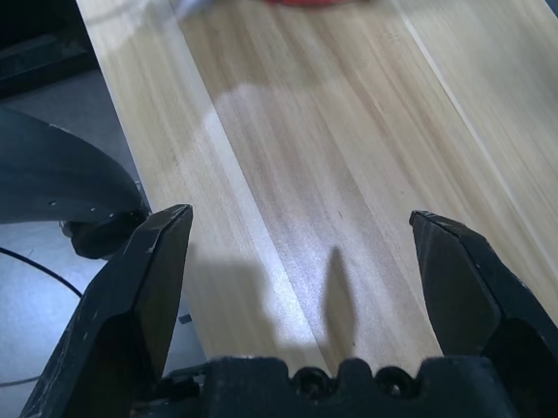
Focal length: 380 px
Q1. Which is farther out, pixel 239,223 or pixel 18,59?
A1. Pixel 18,59.

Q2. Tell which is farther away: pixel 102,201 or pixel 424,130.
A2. Pixel 102,201.

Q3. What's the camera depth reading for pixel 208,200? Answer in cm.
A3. Around 20.8 centimetres.

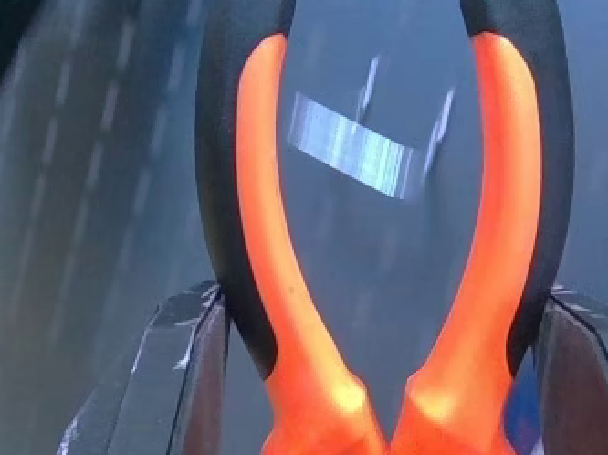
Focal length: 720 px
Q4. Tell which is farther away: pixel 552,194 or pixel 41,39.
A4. Pixel 41,39.

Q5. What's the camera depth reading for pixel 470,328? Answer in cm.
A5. Around 12.3 centimetres.

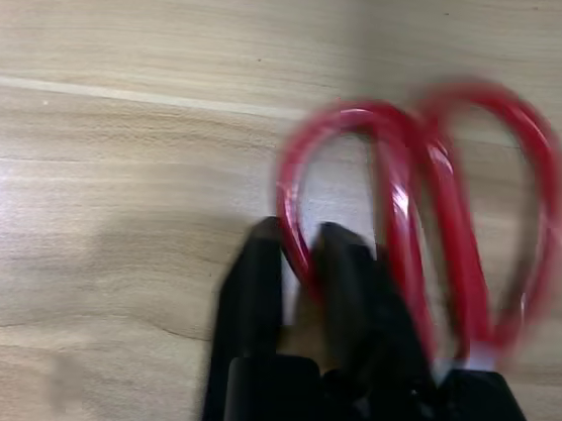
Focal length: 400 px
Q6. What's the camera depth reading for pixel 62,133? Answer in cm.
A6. Around 11.9 centimetres.

